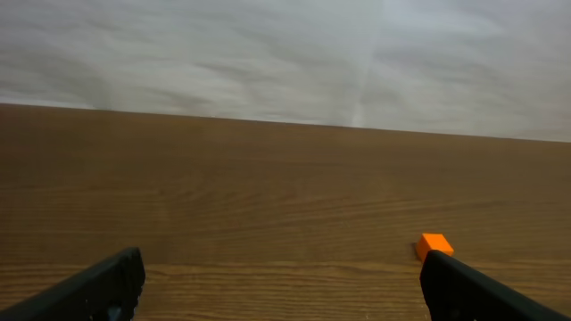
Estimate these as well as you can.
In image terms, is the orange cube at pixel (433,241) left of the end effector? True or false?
false

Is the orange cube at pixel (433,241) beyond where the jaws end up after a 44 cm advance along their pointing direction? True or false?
false

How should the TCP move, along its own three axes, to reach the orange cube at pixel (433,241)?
right 16.5 cm, then down 15.6 cm, then forward 19.5 cm

